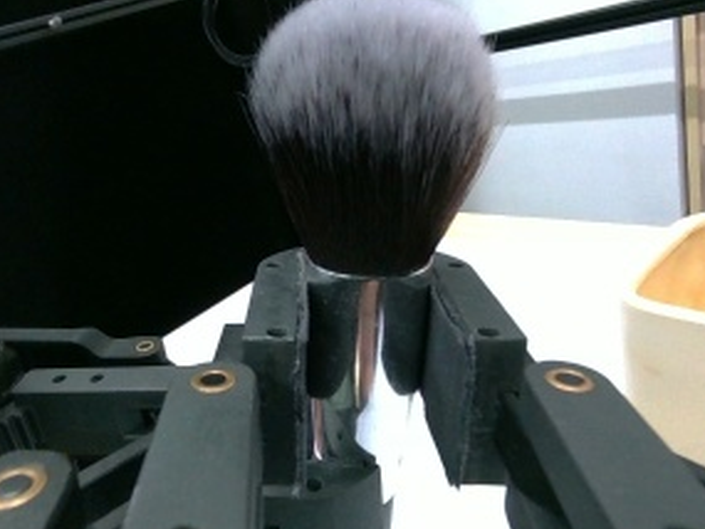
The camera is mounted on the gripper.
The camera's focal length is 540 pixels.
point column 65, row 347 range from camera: 143 mm
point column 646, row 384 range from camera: 205 mm
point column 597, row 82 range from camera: 1385 mm
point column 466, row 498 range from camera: 273 mm
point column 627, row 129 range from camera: 1393 mm
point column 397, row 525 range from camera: 268 mm
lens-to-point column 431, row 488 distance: 283 mm
